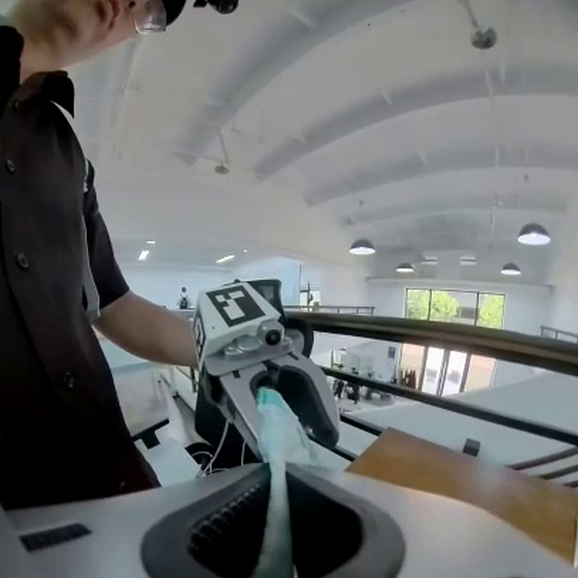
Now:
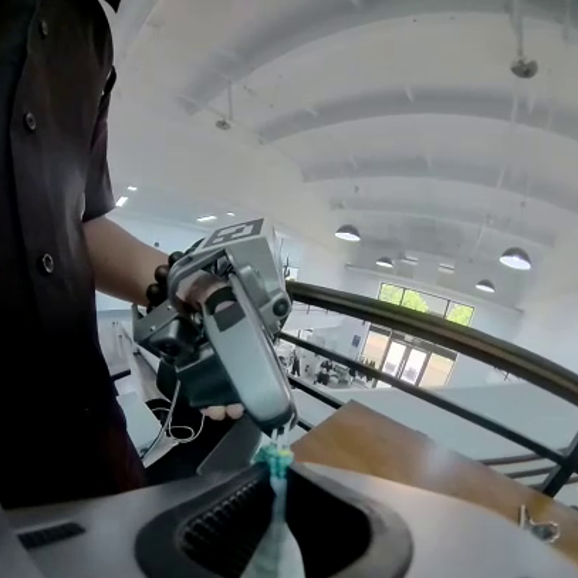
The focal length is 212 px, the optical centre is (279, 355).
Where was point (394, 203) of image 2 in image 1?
[400, 208]
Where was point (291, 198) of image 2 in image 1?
[300, 225]
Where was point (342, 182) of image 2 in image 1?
[346, 199]
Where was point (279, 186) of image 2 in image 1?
[286, 216]
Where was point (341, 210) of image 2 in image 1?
[351, 226]
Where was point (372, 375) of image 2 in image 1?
[404, 394]
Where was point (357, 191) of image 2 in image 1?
[361, 204]
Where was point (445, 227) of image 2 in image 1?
[456, 220]
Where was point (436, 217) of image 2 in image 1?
[445, 212]
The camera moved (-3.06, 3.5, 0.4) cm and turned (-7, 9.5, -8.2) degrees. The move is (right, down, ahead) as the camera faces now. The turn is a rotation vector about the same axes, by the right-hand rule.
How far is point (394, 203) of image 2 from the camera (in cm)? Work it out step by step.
Same point in image 1: (400, 208)
Lens distortion: too large to triangulate
Estimated depth ≈ 385.3 cm
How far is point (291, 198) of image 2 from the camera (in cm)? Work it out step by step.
Same point in image 1: (300, 225)
Lens distortion: too large to triangulate
Estimated depth ≈ 435.3 cm
